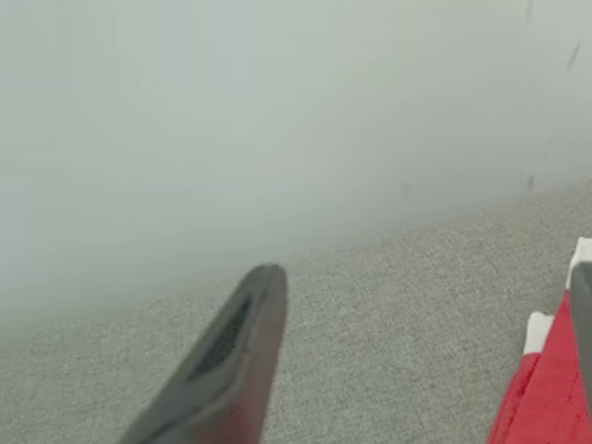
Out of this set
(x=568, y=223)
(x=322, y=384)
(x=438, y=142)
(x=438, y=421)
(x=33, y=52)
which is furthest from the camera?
(x=438, y=142)

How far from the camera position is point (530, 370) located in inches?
9.05

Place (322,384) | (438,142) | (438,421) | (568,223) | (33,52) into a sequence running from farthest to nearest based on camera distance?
(438,142) → (33,52) → (568,223) → (322,384) → (438,421)

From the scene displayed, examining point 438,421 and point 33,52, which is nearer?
point 438,421

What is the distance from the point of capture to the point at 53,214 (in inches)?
17.05

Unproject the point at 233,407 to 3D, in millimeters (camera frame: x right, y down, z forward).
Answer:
(-8, 23, 89)

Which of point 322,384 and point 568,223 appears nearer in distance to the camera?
point 322,384

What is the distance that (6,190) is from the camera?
421mm

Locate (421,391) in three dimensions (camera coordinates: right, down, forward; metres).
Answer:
(0.043, 0.059, 0.238)

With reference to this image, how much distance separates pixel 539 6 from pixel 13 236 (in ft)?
1.111

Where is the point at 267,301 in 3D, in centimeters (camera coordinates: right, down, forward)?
(-0.4, 1.2, 10.3)

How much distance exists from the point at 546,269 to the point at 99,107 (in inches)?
10.04

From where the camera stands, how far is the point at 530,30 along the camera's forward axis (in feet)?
1.373

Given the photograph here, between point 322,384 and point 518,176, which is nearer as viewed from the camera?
point 322,384

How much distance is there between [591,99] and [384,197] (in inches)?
6.08

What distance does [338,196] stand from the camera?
17.94 inches

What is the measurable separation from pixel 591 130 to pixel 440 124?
0.369 ft

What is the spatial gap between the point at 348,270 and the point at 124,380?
102 millimetres

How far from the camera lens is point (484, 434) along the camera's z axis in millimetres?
217

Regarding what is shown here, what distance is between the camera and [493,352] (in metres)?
0.249

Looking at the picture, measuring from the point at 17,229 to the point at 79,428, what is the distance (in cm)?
21.1

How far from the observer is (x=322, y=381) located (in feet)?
0.821

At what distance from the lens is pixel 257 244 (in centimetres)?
46.5
